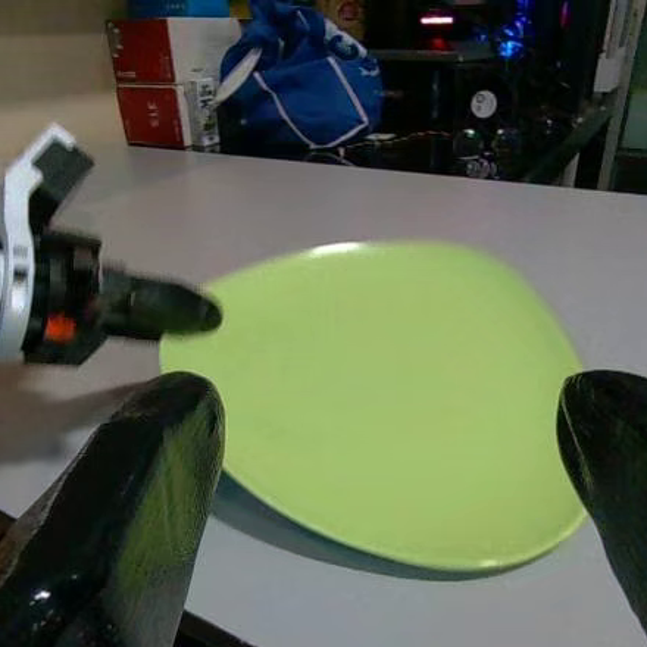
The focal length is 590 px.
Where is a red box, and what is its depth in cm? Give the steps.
Location: (168, 50)
Edges: (111, 50), (225, 50)
Apparent size = 225 - 111 = 114 px
True size ≈ 19.9 cm
Distance from the camera = focal length * true size / apparent size = 590 * 19.9 / 114 = 103.0 cm
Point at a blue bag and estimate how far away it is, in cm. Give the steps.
Location: (303, 81)
Edges: (221, 69), (379, 79)
Apparent size = sqrt((379 - 221)^2 + (79 - 69)^2) = 158 px
True size ≈ 27.6 cm
Distance from the camera = focal length * true size / apparent size = 590 * 27.6 / 158 = 103.1 cm
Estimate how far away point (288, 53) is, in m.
1.002
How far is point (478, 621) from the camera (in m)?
0.198
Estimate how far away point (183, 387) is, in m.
0.089
